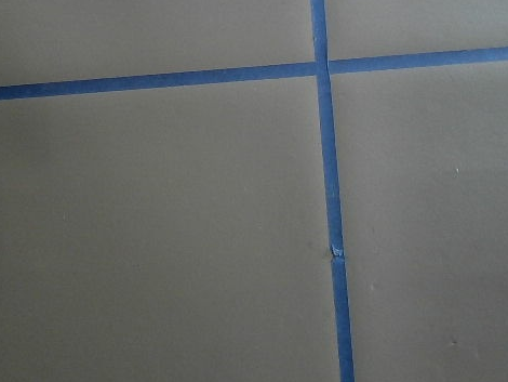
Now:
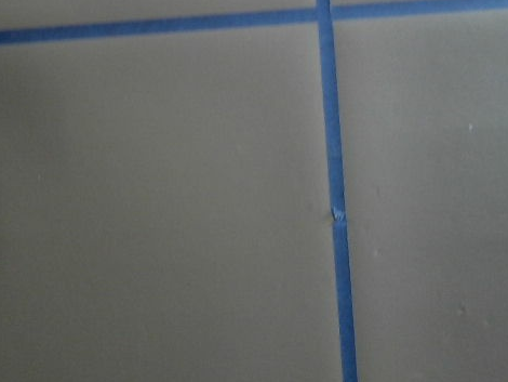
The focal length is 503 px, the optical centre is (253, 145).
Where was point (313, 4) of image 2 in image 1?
[313, 59]
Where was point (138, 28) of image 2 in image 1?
[154, 81]
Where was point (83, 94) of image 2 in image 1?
[103, 140]
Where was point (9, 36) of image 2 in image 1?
[36, 88]
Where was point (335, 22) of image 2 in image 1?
[332, 74]
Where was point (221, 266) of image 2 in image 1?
[227, 300]
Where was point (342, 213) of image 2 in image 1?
[340, 250]
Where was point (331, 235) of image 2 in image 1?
[330, 271]
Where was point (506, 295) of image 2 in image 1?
[495, 328]
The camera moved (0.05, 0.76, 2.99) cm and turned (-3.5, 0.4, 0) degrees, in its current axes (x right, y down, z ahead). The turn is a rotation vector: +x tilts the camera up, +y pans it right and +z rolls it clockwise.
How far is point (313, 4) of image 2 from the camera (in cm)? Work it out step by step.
Same point in image 1: (313, 59)
Lens distortion: small
Without the rotation = (313, 59) rotated by (3.5, -0.4, 0) degrees = (310, 27)
Disparity in y = 27 - 4 = 23 px
Pixels from centre = 27 - 145 = -118 px
Depth = (focal length * move down - pixels from centre * move ahead) / disparity = (503 * 0.76 - (-118) * 2.99) / 23 = (382.28 - (-352.82)) / 23 = 735.1 / 23 = 32.0 cm
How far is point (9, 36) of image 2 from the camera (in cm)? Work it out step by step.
Same point in image 1: (36, 88)
Lens distortion: small
Without the rotation = (36, 88) rotated by (3.5, -0.4, 0) degrees = (30, 56)
Disparity in x = 30 - 9 = 21 px
Pixels from centre = 30 - 253 = -223 px
Depth = (focal length * move right - pixels from centre * move ahead) / disparity = (503 * 0.05 - (-223) * 2.99) / 21 = (25.15 - (-666.77)) / 21 = 691.92 / 21 = 32.9 cm
